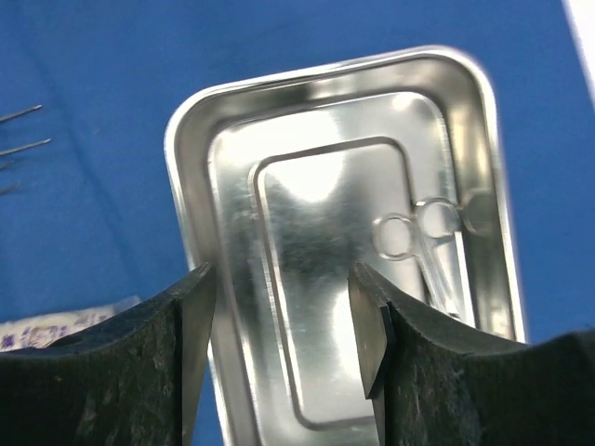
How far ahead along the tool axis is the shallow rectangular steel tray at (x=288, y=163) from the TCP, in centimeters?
8.9
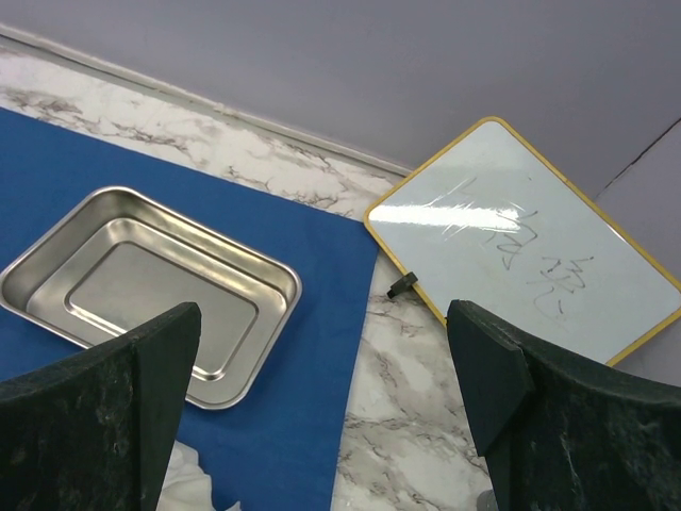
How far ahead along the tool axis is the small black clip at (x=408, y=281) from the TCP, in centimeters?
19.9
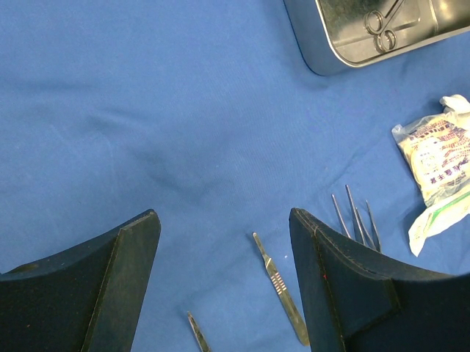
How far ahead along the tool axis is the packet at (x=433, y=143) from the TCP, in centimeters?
14.7
